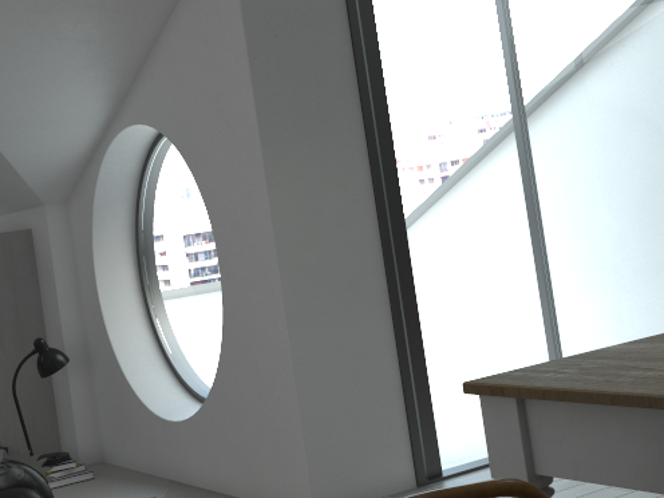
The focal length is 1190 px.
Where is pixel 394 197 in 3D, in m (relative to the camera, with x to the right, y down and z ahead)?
(0.27, -0.22, 5.16)

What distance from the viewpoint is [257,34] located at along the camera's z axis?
189 inches

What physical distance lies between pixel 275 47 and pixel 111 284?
2.17 meters

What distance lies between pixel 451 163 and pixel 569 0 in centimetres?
1877

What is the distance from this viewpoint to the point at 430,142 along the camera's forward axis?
20799 millimetres

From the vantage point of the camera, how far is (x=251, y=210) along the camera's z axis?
16.1 feet

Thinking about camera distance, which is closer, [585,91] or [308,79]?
[308,79]

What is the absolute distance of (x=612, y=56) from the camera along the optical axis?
26.8m

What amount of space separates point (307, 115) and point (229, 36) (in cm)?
46

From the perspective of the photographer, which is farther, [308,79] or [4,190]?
[4,190]

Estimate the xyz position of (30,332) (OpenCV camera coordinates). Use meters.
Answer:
(-1.74, 0.48, 6.79)

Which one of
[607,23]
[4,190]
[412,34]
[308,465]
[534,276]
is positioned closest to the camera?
[308,465]

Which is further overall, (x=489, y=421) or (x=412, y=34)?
(x=412, y=34)

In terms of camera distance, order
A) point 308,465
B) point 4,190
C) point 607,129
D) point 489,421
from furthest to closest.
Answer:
point 607,129 > point 4,190 > point 308,465 > point 489,421

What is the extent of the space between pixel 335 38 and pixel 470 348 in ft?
14.1

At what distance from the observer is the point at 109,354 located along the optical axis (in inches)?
252

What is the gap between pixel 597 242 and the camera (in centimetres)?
2701

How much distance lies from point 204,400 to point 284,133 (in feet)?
6.02

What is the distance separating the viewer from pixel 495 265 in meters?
8.50

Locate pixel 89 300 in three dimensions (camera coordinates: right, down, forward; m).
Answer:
(-1.35, 0.29, 6.56)

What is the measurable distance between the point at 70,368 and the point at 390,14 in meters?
15.1

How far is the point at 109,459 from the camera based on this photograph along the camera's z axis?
661 centimetres

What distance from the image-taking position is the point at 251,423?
516 centimetres
